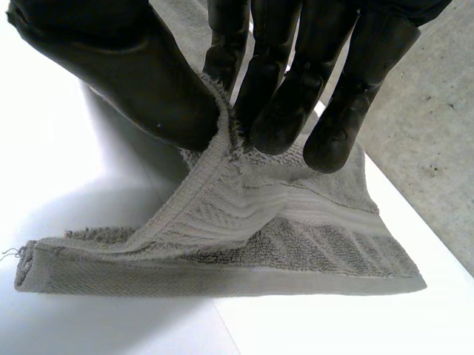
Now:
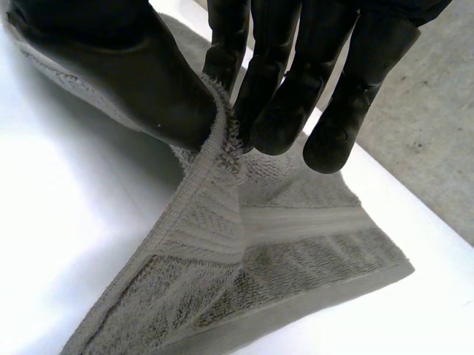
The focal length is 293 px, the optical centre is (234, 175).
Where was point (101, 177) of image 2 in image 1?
[115, 136]
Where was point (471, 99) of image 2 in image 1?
out of view
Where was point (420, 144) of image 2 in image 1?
[436, 168]
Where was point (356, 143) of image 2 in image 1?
[369, 158]
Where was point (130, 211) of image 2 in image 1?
[143, 180]
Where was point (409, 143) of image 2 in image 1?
[424, 165]
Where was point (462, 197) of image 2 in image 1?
[473, 228]
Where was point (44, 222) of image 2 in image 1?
[43, 174]
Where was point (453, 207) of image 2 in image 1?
[462, 237]
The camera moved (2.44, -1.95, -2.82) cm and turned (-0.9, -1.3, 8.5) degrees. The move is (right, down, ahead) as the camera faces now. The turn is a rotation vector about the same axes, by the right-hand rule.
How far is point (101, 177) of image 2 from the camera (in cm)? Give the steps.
Same point in image 1: (115, 136)
Lens distortion: small
Without the rotation = (115, 136) rotated by (0.9, 1.3, -8.5) degrees = (118, 149)
Shift in y = 149 − 177 = -28 px
Pixels from centre = 149 − 175 = -26 px
Depth = (focal length × move down − pixels from centre × move ahead) / shift = (293 × (-1.95) − (-26) × (-2.82)) / (-28) = (-571.35 − 73.32) / (-28) = -644.67 / (-28) = 23.0 cm
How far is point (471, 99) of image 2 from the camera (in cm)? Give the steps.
Same point in image 1: out of view, so can't triangulate
Depth ≈ 50.2 cm
